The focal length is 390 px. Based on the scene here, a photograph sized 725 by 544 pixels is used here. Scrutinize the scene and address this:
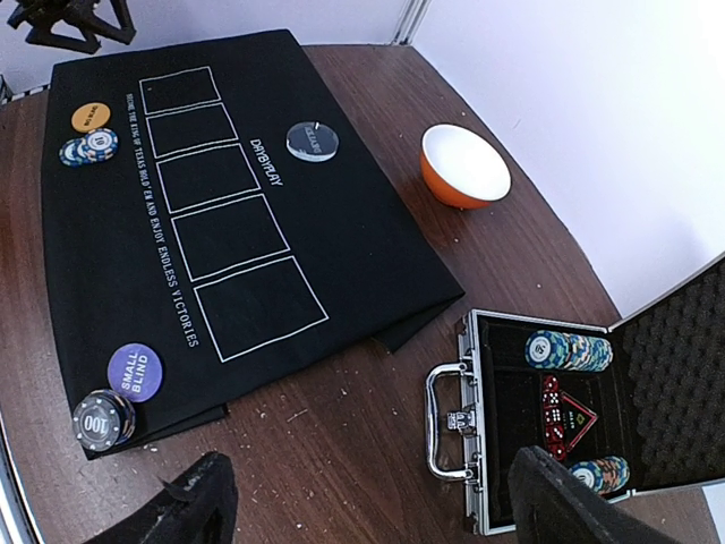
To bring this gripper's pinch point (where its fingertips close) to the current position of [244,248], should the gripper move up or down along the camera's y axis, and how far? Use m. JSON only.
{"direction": "up", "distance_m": 0.073}

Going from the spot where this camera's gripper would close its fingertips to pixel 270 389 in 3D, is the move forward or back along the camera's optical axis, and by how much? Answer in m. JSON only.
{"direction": "forward", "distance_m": 0.197}

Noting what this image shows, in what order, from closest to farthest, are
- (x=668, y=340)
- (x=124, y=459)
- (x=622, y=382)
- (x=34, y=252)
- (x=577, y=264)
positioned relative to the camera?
1. (x=124, y=459)
2. (x=34, y=252)
3. (x=668, y=340)
4. (x=622, y=382)
5. (x=577, y=264)

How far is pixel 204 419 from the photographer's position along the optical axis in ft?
0.837

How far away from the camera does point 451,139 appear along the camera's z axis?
456 millimetres

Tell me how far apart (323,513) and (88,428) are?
18.2 cm

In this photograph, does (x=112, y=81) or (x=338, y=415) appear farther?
(x=112, y=81)

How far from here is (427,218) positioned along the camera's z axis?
43.3cm

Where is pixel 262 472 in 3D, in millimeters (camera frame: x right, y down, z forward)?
(-79, 152, 255)

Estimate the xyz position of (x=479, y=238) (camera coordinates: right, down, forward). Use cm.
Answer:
(13.4, -3.7, 44.6)

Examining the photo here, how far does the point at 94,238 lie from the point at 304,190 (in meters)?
0.214

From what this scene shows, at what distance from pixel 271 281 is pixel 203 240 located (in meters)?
0.074

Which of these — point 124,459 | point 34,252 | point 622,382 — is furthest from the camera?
point 622,382

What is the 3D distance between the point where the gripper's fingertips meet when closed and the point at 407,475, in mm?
230

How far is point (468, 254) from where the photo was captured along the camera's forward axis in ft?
1.400

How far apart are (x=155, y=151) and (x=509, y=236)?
0.429 metres

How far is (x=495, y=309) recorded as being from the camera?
0.402 m

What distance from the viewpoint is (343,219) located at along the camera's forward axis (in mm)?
382

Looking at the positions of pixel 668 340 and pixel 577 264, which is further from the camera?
pixel 577 264

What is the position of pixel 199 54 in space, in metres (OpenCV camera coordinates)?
(-0.232, -0.297, 0.442)

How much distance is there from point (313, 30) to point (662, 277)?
2.213 feet

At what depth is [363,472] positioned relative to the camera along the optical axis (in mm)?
279

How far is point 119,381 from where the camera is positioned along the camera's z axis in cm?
24.3

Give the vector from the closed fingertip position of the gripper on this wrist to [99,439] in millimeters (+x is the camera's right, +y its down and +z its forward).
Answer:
(-180, 58, 104)

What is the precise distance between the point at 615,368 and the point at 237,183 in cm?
46.2

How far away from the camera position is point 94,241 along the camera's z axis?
0.286 meters

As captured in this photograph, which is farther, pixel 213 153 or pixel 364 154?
pixel 364 154
